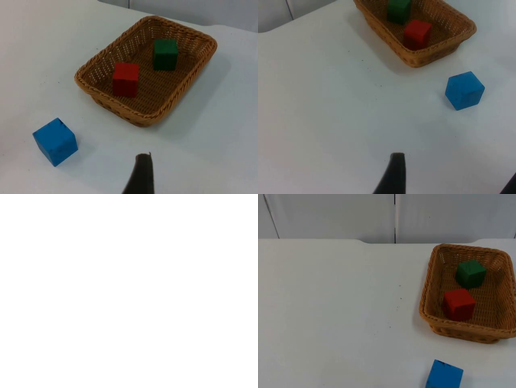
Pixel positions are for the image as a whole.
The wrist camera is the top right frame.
Prompt: Determine the physical width of the blue cube at (x=464, y=90).
Response: about 7.4 centimeters

Prompt: Work out how far the blue cube at (x=464, y=90) is from the camera's viewpoint.
Response: about 46.3 centimeters

Prompt: Depth estimate for the basket at (x=435, y=52), please.
Response: about 52.7 centimeters

